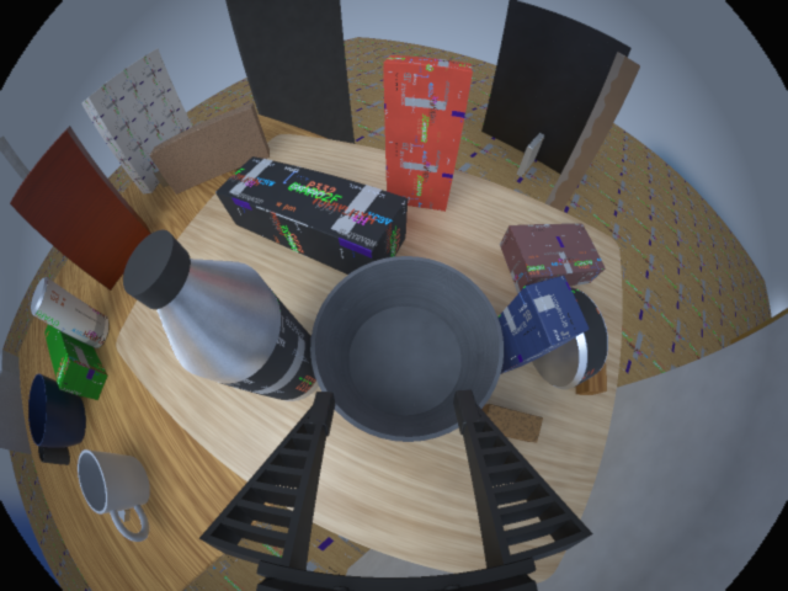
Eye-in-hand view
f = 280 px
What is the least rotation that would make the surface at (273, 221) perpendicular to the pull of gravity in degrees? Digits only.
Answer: 90
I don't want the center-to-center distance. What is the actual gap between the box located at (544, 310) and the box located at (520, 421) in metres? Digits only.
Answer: 0.027
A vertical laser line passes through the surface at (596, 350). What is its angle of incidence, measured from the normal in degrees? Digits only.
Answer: 32
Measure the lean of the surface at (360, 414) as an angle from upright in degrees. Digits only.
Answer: 15
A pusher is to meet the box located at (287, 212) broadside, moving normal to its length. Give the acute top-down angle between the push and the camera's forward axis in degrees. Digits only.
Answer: 26
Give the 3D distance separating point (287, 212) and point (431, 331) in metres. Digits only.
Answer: 0.175
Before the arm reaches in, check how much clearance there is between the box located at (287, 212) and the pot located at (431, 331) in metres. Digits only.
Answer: 0.009
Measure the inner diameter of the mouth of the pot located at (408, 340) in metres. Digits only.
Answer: 0.131
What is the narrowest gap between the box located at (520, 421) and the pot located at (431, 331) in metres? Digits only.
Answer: 0.023
